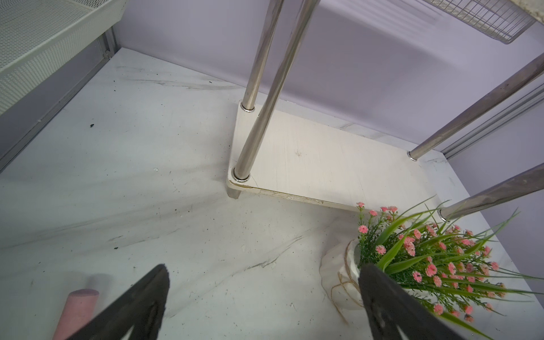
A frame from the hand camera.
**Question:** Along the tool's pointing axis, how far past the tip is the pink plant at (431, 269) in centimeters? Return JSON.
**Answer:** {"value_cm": 6.9}

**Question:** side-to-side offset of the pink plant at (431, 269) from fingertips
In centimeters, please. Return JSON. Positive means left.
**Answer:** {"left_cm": -17.0}

